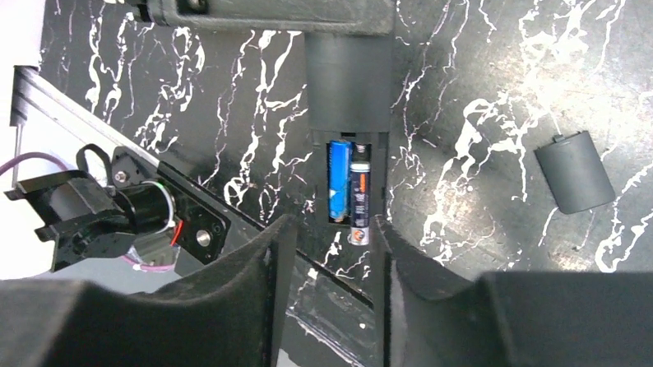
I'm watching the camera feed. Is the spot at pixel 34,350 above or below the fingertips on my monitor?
below

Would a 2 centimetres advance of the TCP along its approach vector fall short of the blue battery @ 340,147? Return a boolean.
true

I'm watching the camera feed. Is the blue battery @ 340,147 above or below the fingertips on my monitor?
above

